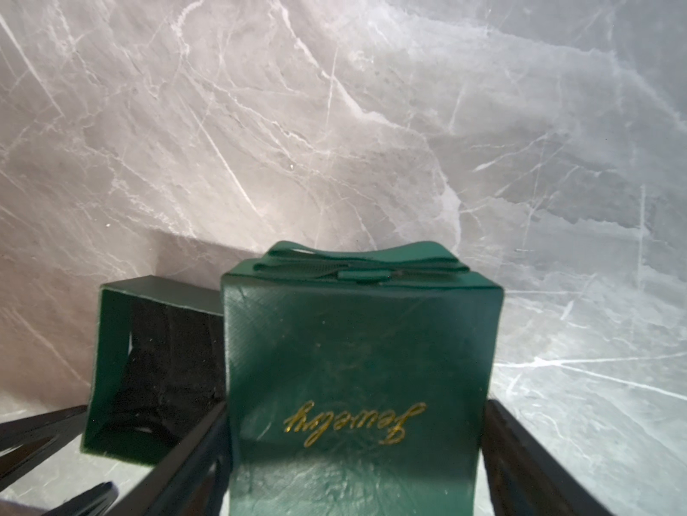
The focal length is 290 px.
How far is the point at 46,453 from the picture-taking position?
16.0 cm

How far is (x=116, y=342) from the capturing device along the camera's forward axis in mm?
157

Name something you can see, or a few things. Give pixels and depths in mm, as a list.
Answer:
- green lid (357, 348): 89 mm

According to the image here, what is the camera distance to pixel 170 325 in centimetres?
16.1

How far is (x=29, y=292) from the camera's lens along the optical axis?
0.19 metres

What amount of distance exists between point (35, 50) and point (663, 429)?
40.9 cm

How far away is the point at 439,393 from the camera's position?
91mm

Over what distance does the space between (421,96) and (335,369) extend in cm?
13.7

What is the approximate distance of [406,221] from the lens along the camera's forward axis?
15.9cm

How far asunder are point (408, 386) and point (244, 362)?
0.169ft

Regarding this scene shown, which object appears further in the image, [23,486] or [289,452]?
[23,486]

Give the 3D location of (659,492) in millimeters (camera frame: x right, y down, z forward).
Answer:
(175, 121, 153)

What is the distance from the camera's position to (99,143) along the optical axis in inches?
6.92

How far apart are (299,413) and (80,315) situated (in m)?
0.17

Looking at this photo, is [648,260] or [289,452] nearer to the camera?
[289,452]

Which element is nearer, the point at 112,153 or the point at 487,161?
the point at 487,161

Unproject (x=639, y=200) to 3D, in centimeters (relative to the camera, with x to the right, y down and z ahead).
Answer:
(15.6, -2.8, 14.3)

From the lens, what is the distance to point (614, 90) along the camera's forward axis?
0.462ft
